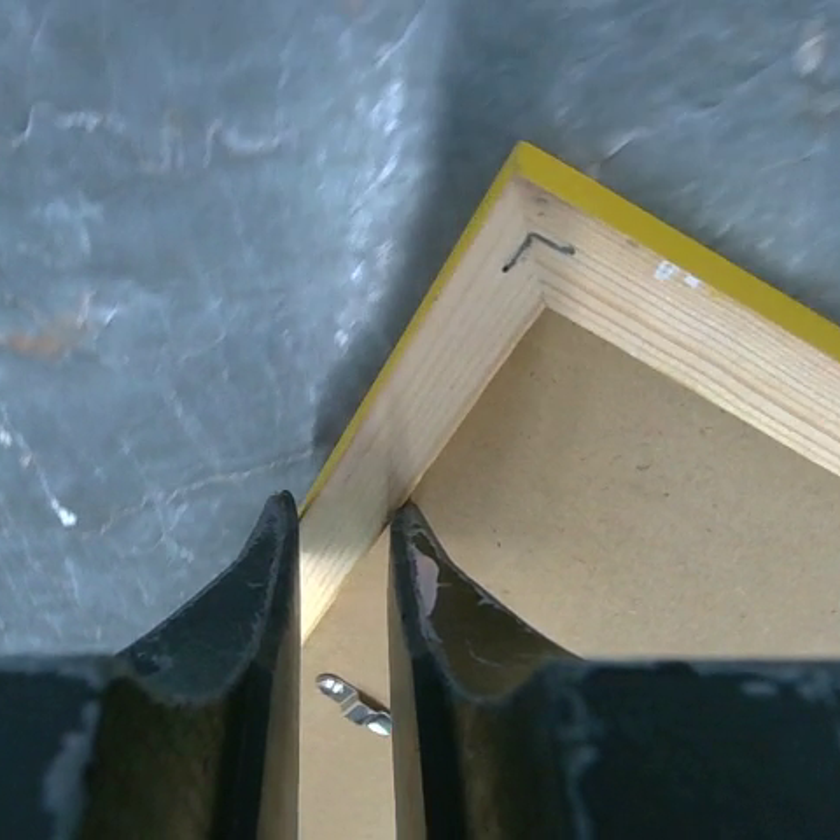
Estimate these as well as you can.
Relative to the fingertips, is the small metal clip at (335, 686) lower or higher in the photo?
lower
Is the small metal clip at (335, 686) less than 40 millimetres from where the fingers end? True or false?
false
